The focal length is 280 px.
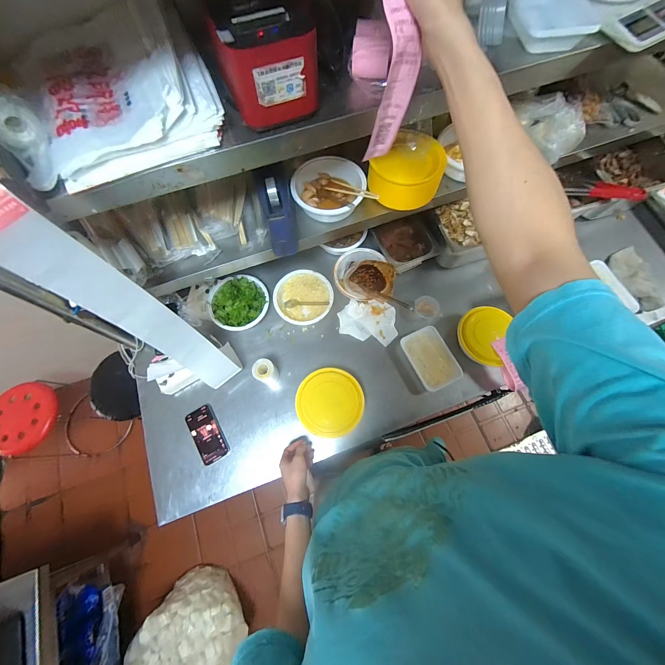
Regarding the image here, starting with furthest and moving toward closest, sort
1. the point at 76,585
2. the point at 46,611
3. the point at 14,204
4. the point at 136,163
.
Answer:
the point at 76,585 → the point at 46,611 → the point at 136,163 → the point at 14,204

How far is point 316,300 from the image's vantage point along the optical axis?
0.827 m

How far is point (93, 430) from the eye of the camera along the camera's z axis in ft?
5.185

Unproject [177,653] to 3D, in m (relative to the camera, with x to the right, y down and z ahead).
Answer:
(-0.578, 1.194, 1.052)

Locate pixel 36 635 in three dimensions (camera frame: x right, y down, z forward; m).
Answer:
(-0.899, 0.919, 0.857)

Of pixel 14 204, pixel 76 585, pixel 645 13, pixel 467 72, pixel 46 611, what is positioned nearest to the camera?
pixel 467 72

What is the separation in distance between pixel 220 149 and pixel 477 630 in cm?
58.4

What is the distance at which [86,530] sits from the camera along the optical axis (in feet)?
4.778

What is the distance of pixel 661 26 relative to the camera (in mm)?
479

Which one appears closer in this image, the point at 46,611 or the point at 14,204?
the point at 14,204

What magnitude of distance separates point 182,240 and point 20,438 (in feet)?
4.159

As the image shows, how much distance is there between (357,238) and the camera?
35.25 inches

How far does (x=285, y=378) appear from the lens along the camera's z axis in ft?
2.608

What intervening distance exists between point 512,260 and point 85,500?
213.9 cm

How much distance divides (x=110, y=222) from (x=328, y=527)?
792 millimetres

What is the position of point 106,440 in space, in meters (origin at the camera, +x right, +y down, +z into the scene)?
(-1.268, 0.605, 1.586)

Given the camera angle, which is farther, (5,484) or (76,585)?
(5,484)

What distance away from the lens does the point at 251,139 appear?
17.06 inches

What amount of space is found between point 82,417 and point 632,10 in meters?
2.517

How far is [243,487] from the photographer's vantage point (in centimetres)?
72.4

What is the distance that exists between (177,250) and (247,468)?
55.9 cm

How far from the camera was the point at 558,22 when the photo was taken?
508mm

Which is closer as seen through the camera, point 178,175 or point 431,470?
point 431,470
